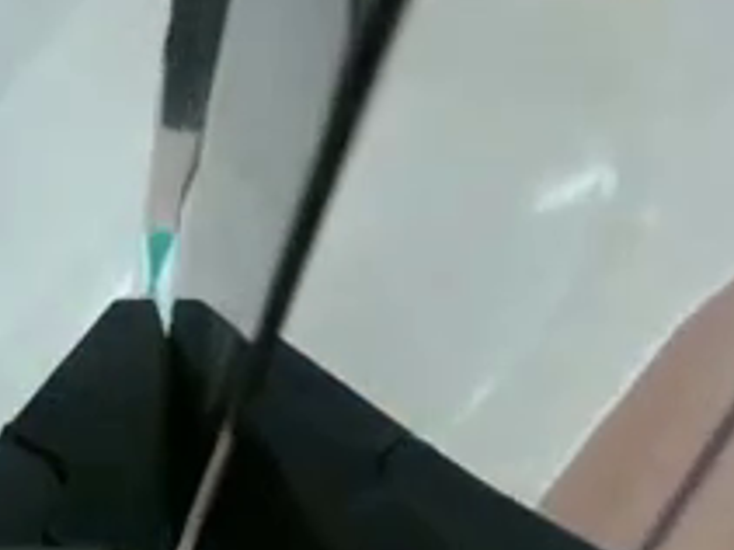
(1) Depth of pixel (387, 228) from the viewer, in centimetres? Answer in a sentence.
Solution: From the viewpoint of this photo, pixel (387, 228) is 25.1 centimetres away.
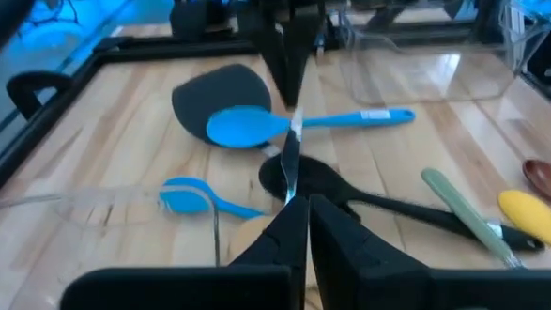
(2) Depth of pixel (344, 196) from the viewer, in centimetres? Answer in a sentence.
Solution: From the viewpoint of this photo, pixel (344, 196) is 29.1 centimetres away.
